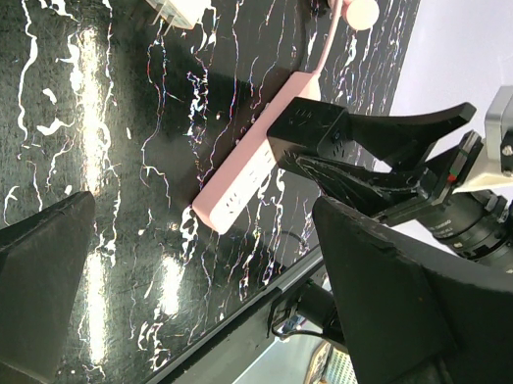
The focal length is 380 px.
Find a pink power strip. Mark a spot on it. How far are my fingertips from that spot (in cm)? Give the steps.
Where the fingertips would meet: pixel (204, 202), depth ≈ 14.9 cm
Pink power strip: pixel (232, 185), depth ≈ 37.0 cm
Forward = object depth − fingertip depth = 37.0 − 14.9 = 22.1 cm
Right of the fingertips ≈ 2.5 cm
Down from the fingertips ≈ 1.3 cm
Total distance = √(forward² + right² + down²) = √(22.1² + 2.5² + 1.3²) = 22.3 cm
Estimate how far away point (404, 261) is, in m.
0.083
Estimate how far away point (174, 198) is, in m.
0.353
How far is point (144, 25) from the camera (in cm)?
26.7
